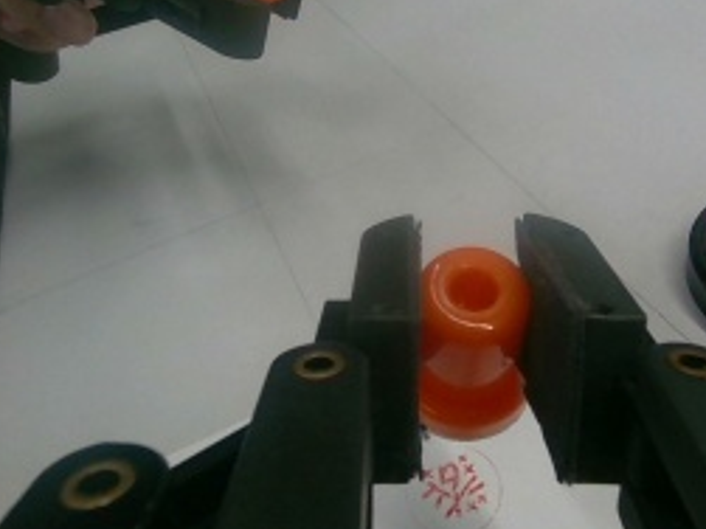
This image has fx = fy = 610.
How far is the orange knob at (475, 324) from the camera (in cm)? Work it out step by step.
Real size ≈ 2.9 cm
Endpoints: (472, 438), (477, 249)
Apparent size = sqrt((477 - 472)^2 + (438 - 249)^2) = 189 px
Depth = focal length * real size / apparent size = 610 * 2.9 / 189 = 9.4 cm
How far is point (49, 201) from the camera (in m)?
0.280
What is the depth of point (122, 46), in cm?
39.8
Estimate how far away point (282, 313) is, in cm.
20.7
